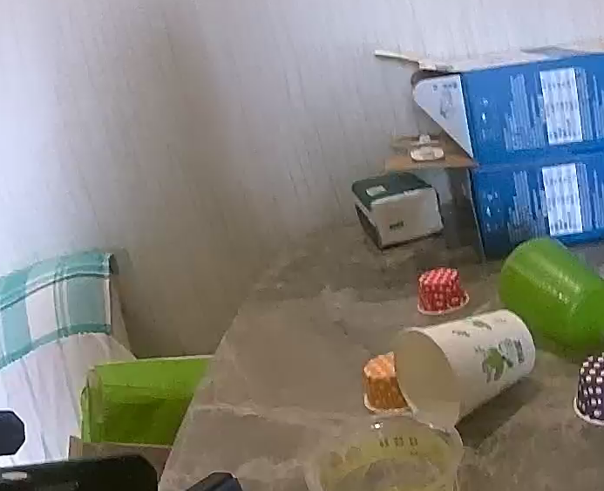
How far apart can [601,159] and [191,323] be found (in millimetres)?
696

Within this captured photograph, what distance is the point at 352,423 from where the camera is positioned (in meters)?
0.466

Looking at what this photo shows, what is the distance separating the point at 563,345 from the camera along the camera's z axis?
1.570ft

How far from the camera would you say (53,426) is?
98.5 centimetres

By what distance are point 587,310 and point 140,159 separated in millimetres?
747

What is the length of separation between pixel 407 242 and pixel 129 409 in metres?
0.401

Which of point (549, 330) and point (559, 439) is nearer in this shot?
point (559, 439)

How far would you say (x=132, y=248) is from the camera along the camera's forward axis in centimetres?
104.6

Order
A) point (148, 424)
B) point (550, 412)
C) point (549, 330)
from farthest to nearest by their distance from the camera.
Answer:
1. point (148, 424)
2. point (549, 330)
3. point (550, 412)

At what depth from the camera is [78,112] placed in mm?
993

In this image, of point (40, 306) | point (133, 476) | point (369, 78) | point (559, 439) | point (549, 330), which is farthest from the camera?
point (40, 306)

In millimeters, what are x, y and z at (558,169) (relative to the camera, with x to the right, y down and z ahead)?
(269, -86, 655)

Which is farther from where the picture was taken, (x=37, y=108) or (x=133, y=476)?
(x=37, y=108)

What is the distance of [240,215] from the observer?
1.004 m

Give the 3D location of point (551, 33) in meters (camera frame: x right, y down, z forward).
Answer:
(0.343, -0.315, 0.856)

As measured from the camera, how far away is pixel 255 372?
59.2cm

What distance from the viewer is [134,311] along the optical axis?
1.077 m

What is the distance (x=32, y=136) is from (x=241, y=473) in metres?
0.785

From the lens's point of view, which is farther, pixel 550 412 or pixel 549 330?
pixel 549 330

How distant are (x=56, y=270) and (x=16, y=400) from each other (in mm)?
227

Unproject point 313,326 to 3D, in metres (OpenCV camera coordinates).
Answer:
(0.011, 0.081, 0.654)

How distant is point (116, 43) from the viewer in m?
0.953

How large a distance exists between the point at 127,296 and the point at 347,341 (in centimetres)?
57.9
